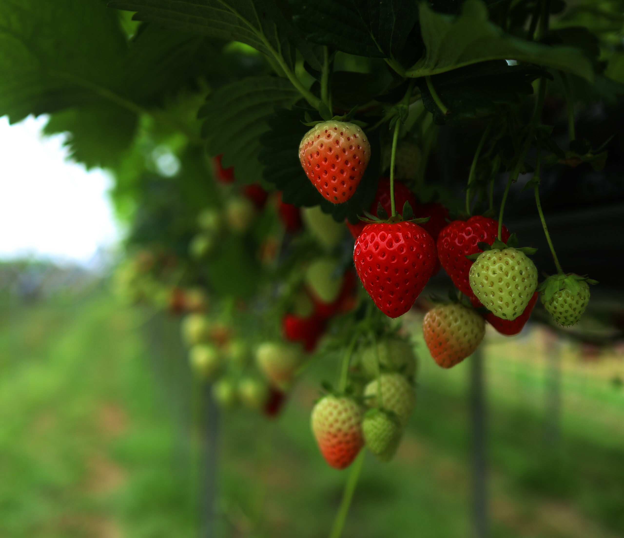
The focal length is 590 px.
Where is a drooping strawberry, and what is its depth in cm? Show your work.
Pixel: (394, 264)
Opposite edges: (393, 316), (394, 223)
Size in pixels = sqrt((394 - 393)^2 + (316 - 223)^2) = 93 px
Real size: about 4.1 cm
Distance from the camera = focal length * real size / size in pixels = 590 * 4.1 / 93 = 26.0 cm
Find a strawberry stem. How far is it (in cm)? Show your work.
Pixel: (524, 149)
Opposite edges: (499, 240), (545, 79)
Size in pixels = sqrt((545 - 499)^2 + (240 - 79)^2) = 167 px
Real size: about 7.7 cm
Distance from the camera = focal length * real size / size in pixels = 590 * 7.7 / 167 = 27.2 cm
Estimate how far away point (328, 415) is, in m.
0.36
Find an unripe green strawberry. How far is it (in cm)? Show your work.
Pixel: (335, 158)
Opposite edges: (332, 120), (337, 203)
Size in pixels = sqrt((337 - 332)^2 + (203 - 120)^2) = 83 px
Real size: about 3.5 cm
Distance from the camera = focal length * real size / size in pixels = 590 * 3.5 / 83 = 24.9 cm
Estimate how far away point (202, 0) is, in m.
0.26
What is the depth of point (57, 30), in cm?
37.3
